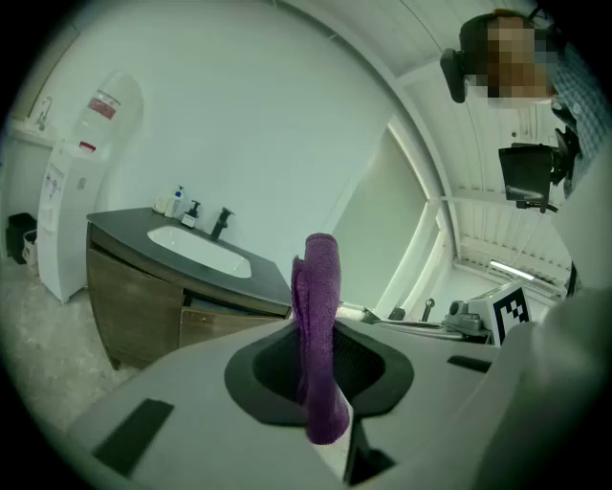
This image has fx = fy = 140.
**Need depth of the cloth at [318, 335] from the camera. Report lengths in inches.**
Approximately 3.5 inches.

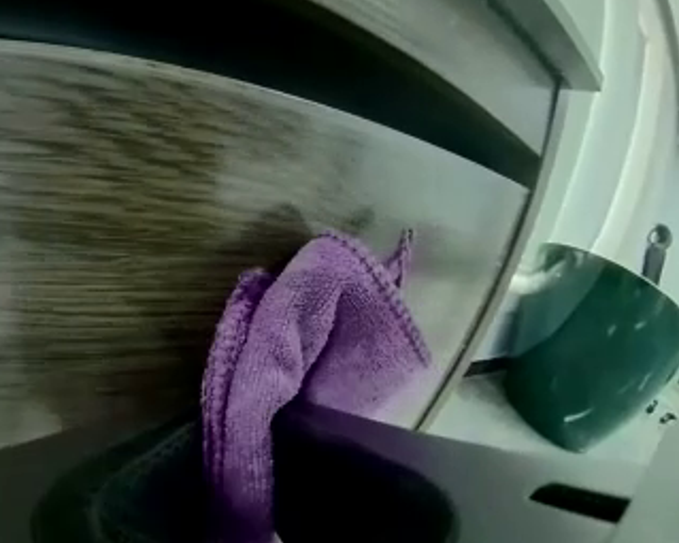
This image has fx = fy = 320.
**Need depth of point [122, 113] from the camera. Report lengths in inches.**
Approximately 2.2 inches.

